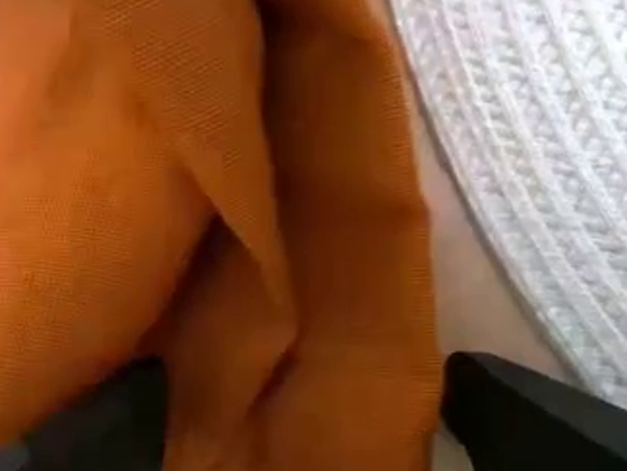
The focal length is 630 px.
The distance between the lens and point [496, 0] is 10.8 cm.
Point [430, 270] has a depth from the camera of 10.2 cm.
Point [624, 28] appears at a camera distance of 10.3 cm.
The range from the camera to point [161, 388] is 9.4 cm.
The picture puts point [360, 266] at a depth of 10.4 cm.
